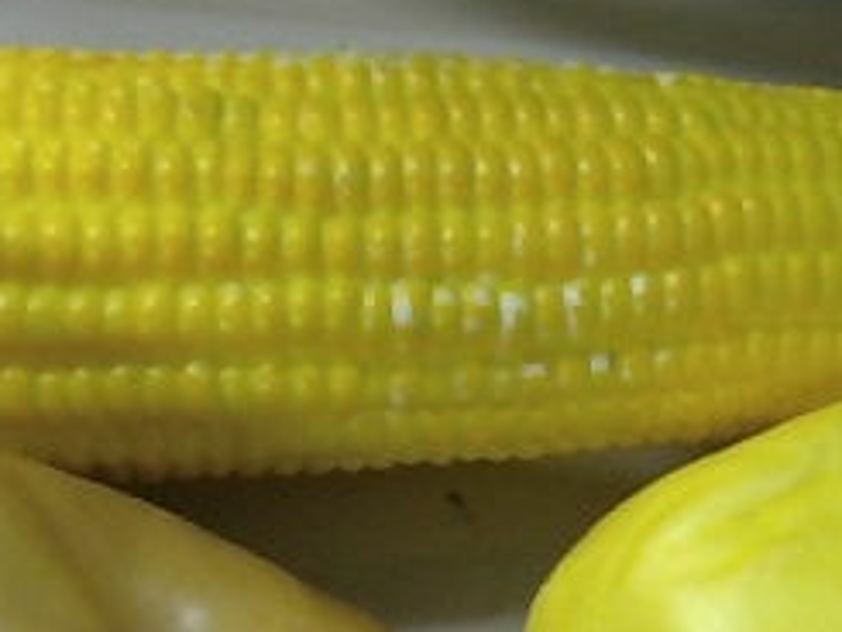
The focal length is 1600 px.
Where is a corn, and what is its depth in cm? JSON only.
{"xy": [142, 262], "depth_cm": 16.9}
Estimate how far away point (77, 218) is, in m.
0.168
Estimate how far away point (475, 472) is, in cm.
21.3
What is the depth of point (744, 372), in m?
0.185
